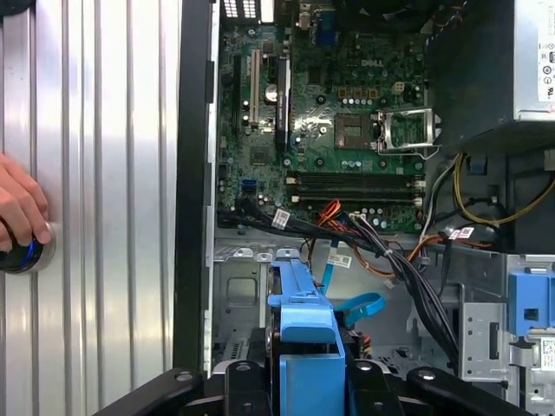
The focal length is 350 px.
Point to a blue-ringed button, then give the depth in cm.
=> (24, 253), 38.4 cm
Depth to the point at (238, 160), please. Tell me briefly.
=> It's roughly 40.4 cm from the lens.
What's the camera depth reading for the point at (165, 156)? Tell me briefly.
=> Looks like 42.2 cm.
